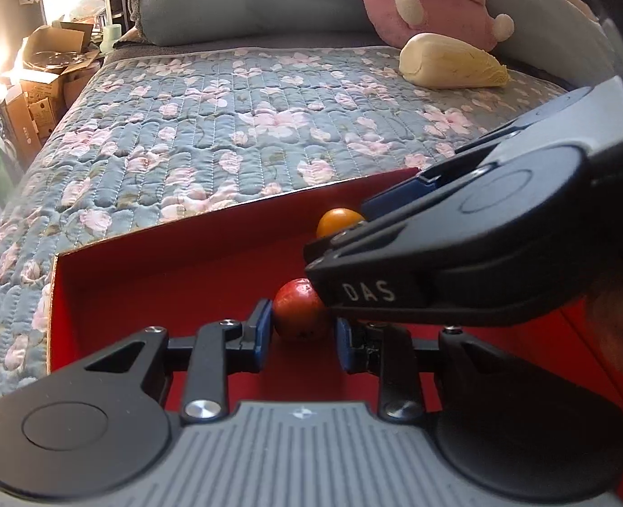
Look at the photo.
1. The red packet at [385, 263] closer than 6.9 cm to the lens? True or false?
Not found
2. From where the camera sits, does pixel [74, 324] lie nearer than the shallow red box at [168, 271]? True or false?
True
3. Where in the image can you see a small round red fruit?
[301, 310]
